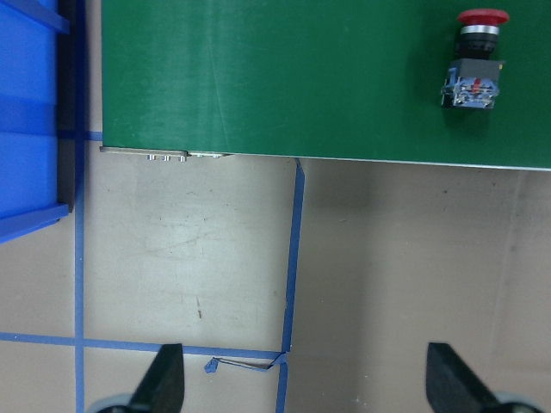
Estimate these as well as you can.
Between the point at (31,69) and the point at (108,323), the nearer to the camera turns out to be the point at (31,69).
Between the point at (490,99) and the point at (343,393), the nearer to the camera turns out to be the point at (490,99).
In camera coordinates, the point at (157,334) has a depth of 18.2 inches.
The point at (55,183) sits 16.8 inches from the camera.
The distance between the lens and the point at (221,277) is 17.8 inches.
